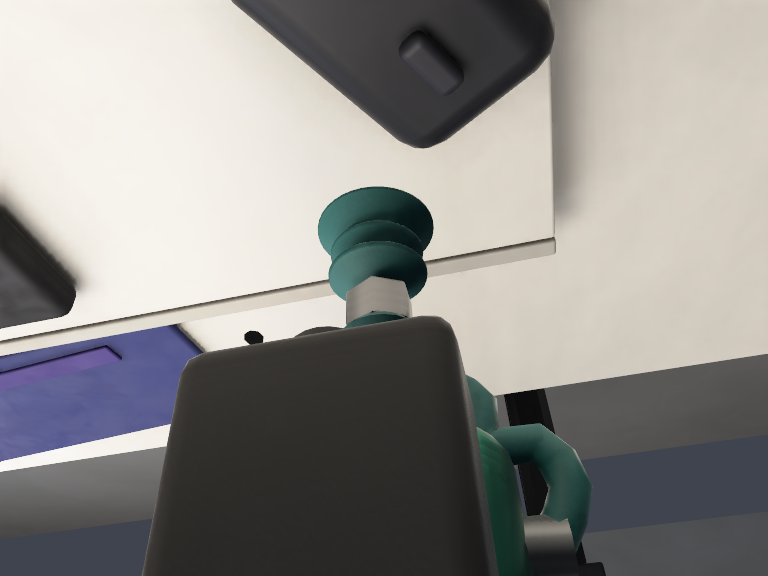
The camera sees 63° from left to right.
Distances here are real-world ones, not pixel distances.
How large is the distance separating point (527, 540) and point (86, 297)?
331 mm

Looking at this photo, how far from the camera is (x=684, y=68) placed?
29.2 cm

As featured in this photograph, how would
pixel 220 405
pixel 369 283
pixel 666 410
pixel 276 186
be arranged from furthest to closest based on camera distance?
pixel 666 410
pixel 276 186
pixel 369 283
pixel 220 405

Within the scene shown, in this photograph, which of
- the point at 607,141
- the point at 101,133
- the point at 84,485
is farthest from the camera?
the point at 84,485

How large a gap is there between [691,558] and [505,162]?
3262mm

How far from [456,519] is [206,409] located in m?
0.029

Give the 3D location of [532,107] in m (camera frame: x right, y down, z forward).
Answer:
(0.065, -0.079, 0.272)

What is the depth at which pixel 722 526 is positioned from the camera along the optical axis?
298.7 centimetres

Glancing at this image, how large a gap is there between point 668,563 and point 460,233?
320.3 cm

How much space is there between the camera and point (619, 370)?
497 mm

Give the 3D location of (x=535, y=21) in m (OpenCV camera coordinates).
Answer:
(0.052, -0.091, 0.214)

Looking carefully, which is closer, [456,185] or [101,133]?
[101,133]

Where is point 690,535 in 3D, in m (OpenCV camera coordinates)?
(1.468, 1.185, 2.994)

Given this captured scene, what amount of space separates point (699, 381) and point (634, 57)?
78.00 inches

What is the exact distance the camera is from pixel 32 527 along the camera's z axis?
2.696 metres

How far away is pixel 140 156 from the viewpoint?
28.2 centimetres

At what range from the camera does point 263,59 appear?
0.817ft

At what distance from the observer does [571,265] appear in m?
0.396

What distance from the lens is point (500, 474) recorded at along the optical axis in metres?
0.087

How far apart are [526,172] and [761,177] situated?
148mm

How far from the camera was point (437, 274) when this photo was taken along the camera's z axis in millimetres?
352

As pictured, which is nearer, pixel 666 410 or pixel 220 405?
pixel 220 405

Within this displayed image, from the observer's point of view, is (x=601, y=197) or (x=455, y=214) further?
(x=601, y=197)
